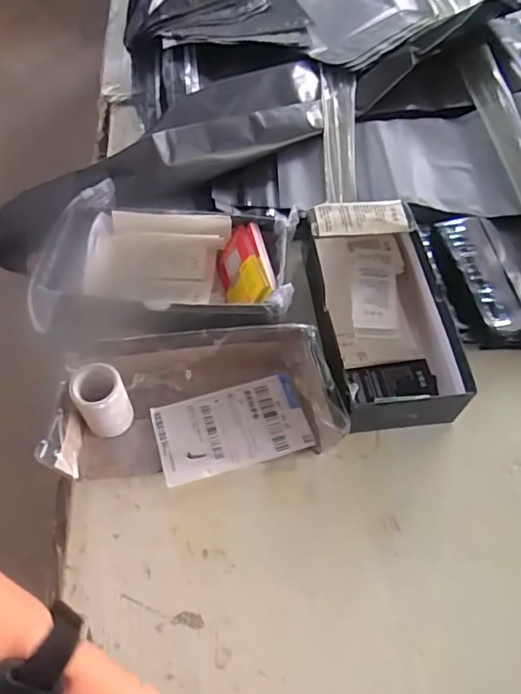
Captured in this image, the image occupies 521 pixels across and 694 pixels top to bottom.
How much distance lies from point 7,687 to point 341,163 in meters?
0.587

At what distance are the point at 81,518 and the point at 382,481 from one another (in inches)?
9.94

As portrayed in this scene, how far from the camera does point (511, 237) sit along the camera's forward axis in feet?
1.950

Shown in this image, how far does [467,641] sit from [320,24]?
2.514ft

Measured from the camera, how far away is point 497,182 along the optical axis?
63.1 cm

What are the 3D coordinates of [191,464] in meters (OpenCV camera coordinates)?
(-0.058, 0.100, 0.472)

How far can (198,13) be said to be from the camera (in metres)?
0.798

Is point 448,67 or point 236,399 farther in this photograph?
point 448,67

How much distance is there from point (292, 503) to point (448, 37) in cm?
61.9

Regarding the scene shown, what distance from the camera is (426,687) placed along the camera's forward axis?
1.300 ft

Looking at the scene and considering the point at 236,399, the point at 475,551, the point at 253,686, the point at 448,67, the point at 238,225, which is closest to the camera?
the point at 253,686

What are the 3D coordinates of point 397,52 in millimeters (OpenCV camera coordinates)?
(177, -382, 721)

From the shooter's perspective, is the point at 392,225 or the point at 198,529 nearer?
the point at 198,529

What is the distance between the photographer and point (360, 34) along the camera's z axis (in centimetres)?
77.1

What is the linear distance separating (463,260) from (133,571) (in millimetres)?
427

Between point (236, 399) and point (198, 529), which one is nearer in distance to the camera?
point (198, 529)

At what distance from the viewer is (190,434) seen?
487 mm

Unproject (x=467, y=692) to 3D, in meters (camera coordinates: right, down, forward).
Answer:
(0.147, 0.245, 0.394)

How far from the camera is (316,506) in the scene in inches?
18.11

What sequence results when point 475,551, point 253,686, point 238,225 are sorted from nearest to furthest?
point 253,686
point 475,551
point 238,225

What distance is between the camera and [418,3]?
2.759 ft

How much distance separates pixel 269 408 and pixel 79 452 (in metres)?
0.169

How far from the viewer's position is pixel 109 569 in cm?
43.7
